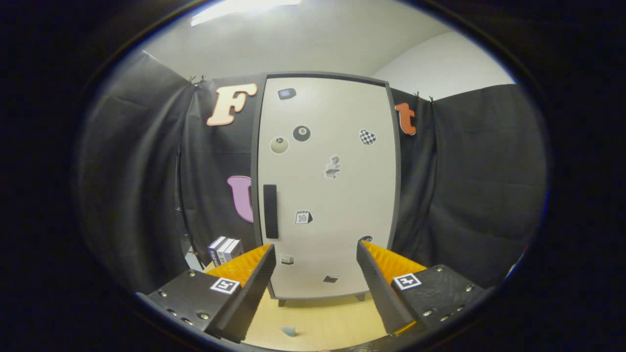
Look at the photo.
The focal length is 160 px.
The estimated depth of pixel <228, 211> from the camera is 85.0 cm.
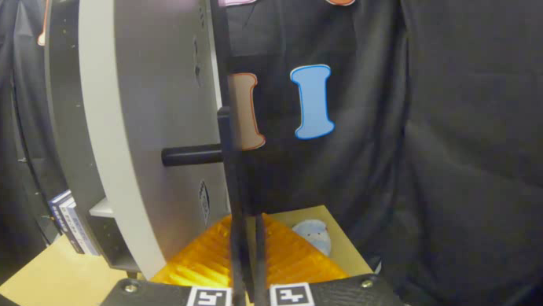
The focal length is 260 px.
The estimated depth of pixel <275, 87> from the camera is 99.6 cm.
